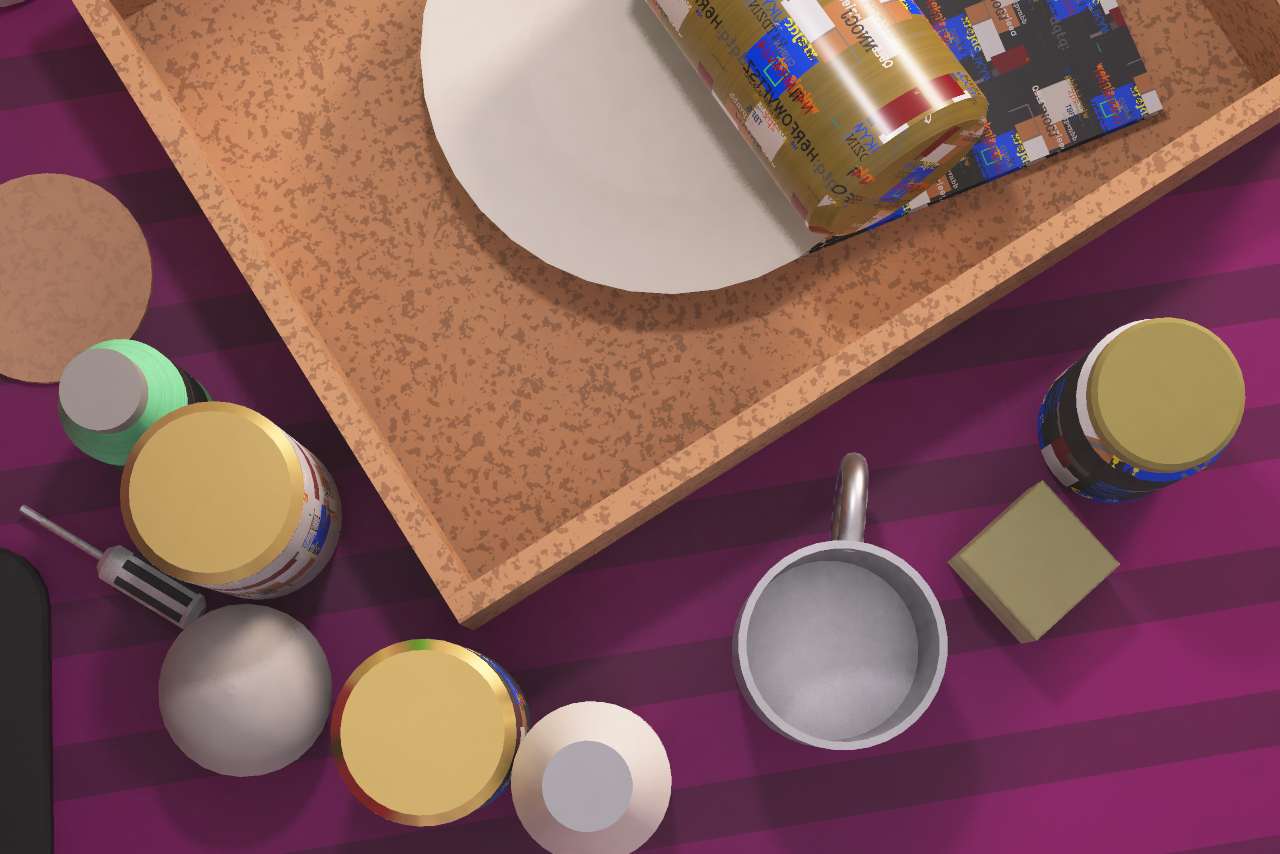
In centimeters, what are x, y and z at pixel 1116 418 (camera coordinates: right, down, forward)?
(17.0, -0.3, 91.9)

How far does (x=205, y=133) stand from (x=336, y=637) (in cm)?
21.3

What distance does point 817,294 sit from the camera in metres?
1.04

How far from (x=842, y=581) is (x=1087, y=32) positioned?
0.24 m

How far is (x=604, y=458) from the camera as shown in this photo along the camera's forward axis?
1037mm

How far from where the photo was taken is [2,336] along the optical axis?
104.3 cm

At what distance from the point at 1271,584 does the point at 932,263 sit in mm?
187

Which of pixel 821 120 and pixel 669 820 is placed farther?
pixel 669 820

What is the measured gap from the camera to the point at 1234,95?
3.454ft

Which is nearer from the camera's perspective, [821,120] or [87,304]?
[821,120]

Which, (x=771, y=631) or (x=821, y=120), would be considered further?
(x=771, y=631)

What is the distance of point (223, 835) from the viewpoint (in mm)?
1024

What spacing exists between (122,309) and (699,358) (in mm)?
235

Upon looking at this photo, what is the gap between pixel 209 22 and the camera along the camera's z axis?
105.8 centimetres

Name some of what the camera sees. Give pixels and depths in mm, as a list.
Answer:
- can (428, 731): 907 mm
- screwdriver (137, 578): 1020 mm

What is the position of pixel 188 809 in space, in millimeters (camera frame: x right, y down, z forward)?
(-180, 152, 1025)

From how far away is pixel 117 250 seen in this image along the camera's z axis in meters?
1.05

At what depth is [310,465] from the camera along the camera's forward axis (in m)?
0.96
